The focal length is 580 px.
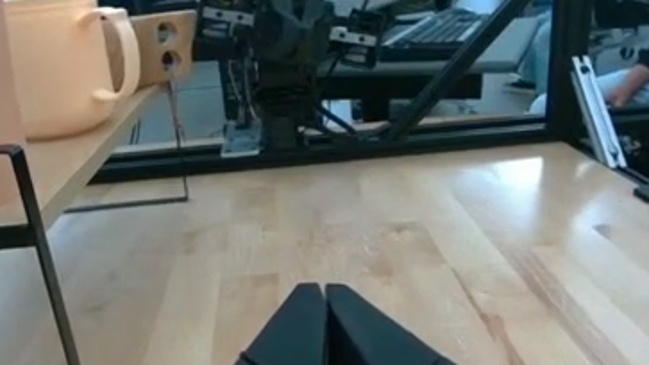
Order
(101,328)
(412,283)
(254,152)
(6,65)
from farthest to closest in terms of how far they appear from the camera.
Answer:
(254,152)
(412,283)
(101,328)
(6,65)

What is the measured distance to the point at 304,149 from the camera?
0.77 m

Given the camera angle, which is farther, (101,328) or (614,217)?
(614,217)

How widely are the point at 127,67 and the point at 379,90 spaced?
70.6 centimetres

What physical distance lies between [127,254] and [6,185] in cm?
28.8

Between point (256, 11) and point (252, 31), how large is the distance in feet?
0.07

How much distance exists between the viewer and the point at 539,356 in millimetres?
367

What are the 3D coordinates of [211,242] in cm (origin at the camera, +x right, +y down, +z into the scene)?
(-11.1, 5.9, 55.5)

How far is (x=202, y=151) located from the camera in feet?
2.58

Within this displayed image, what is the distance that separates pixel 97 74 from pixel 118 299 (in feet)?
0.62

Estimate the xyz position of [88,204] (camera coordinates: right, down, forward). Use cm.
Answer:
(-28.6, 2.7, 67.5)

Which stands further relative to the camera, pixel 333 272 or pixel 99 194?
pixel 99 194

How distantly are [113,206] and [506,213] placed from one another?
0.43 m

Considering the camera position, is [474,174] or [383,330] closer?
[383,330]

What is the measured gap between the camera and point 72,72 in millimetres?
368

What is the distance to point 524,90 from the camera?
92.1cm

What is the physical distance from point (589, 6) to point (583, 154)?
175mm

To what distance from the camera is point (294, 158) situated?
76.1 centimetres

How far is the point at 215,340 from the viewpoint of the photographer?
0.40 metres

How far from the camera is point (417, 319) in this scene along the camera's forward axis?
413mm

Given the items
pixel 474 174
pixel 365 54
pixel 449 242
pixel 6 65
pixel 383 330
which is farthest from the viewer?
pixel 474 174

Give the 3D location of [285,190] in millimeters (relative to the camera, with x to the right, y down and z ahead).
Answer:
(-48, 10, 678)

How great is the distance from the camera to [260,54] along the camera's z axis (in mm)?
564
